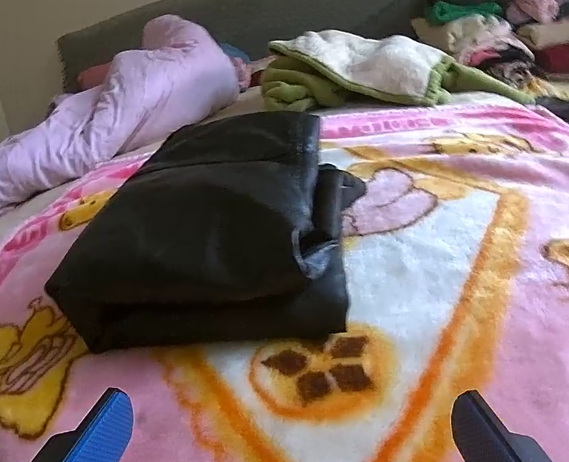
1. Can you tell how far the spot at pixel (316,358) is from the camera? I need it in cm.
23.7
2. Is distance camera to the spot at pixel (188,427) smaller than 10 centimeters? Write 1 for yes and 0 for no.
0
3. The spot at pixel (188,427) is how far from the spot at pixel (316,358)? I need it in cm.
8.9
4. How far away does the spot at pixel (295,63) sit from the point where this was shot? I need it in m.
1.003
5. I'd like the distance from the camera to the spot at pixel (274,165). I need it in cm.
31.1
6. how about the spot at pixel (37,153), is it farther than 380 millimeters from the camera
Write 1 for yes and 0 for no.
1
